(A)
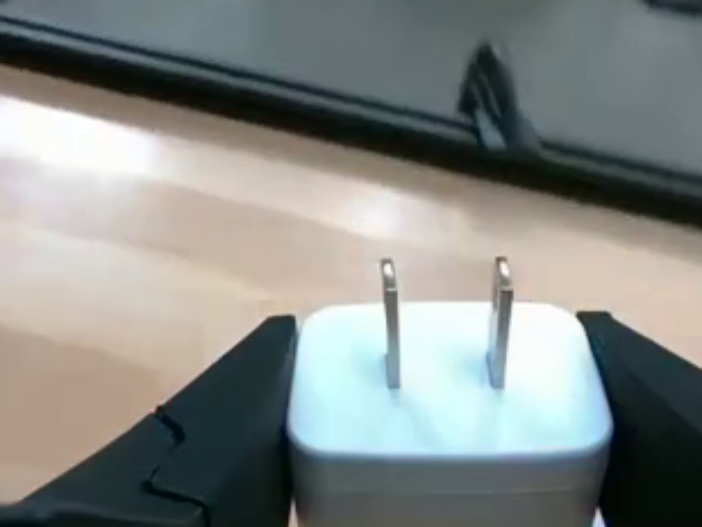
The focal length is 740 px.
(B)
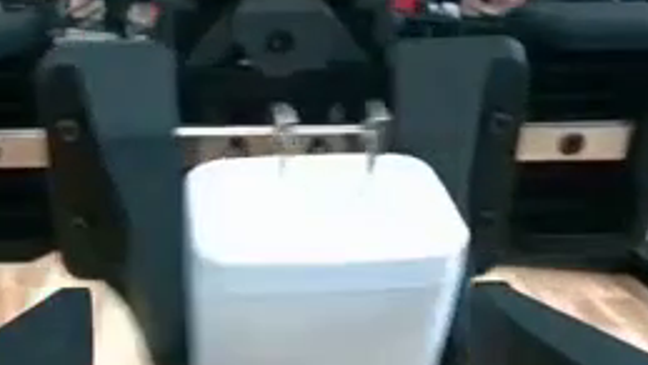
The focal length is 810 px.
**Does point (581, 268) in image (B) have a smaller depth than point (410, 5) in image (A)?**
Yes

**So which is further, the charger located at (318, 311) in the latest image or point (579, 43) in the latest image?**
point (579, 43) in the latest image

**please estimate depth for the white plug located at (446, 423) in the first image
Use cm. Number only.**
8.3

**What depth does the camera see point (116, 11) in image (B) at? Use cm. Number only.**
174.1

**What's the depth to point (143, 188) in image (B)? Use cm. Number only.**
15.0

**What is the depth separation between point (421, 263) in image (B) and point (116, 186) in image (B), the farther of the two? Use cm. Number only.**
3.5

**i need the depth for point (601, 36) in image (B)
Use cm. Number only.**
19.2

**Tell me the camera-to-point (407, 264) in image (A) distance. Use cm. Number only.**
29.4

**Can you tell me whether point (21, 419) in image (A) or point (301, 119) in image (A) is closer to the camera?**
point (21, 419) in image (A)

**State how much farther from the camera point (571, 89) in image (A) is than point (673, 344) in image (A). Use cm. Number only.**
183.9

